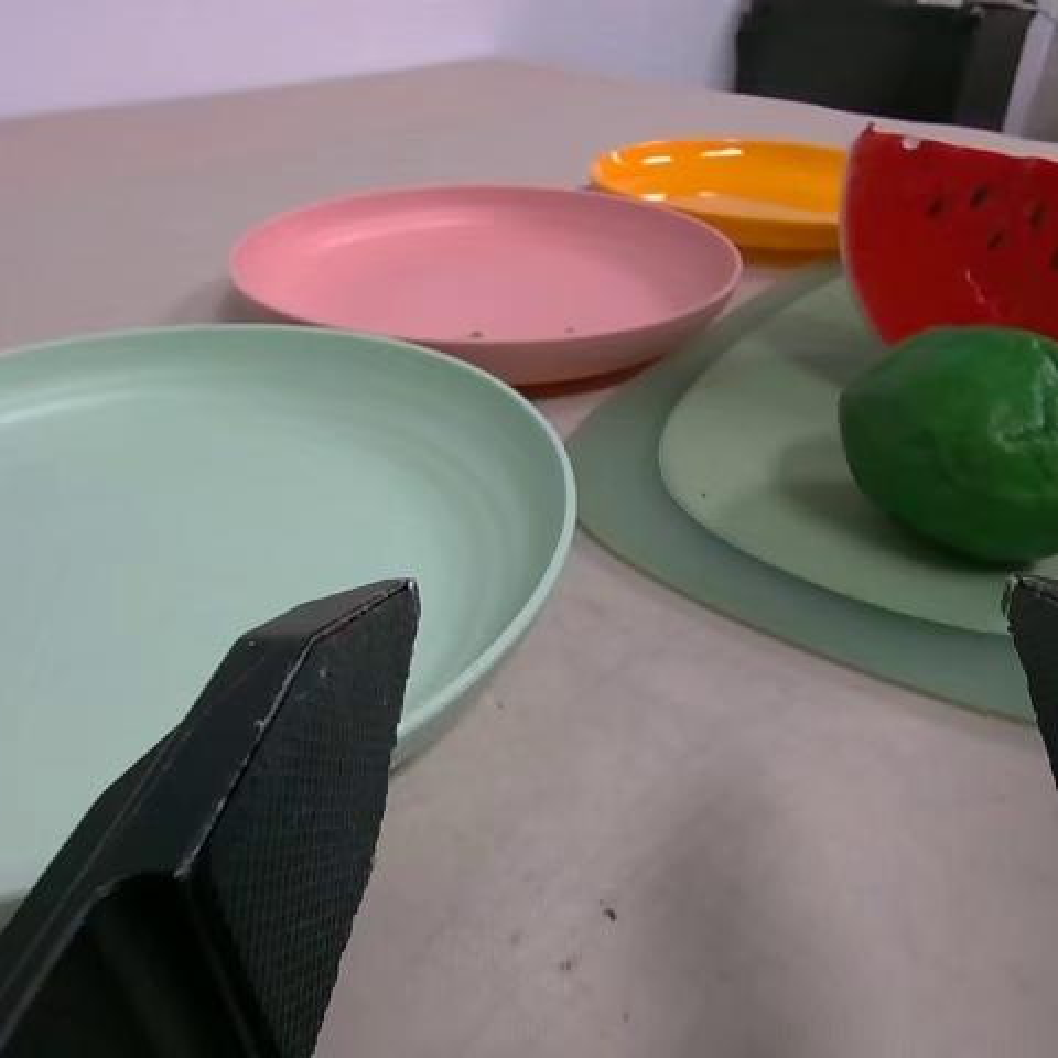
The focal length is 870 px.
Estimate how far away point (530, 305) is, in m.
0.329
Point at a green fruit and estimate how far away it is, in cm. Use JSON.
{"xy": [984, 435], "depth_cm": 17.6}
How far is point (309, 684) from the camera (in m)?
0.072
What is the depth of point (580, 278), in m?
0.354
